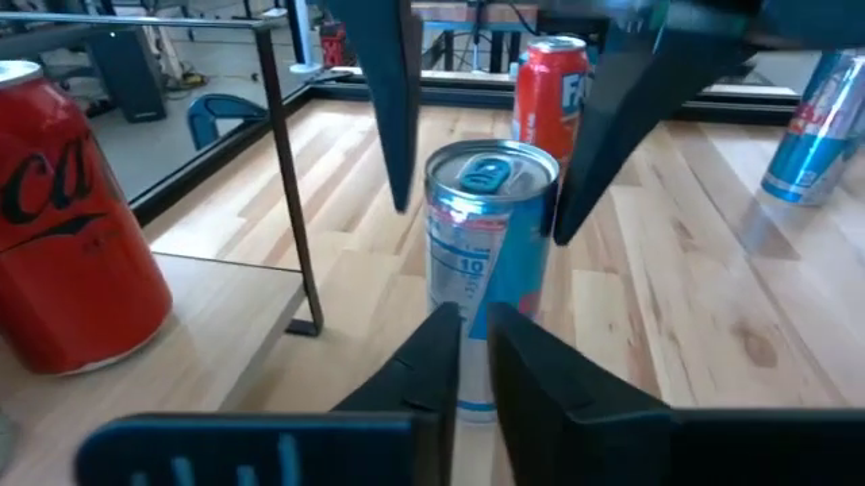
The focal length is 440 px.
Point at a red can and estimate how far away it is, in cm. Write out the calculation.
Position in the image: (85, 296)
Endpoints: (85, 119), (85, 369)
Apparent span = 369 − 119 = 250 px
Physical span ≈ 10.7 cm
Distance from the camera = focal length × physical span / apparent span = 440 × 10.7 / 250 = 18.8 cm
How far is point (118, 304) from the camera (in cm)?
19.0
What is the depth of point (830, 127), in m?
0.360
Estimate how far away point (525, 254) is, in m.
0.162
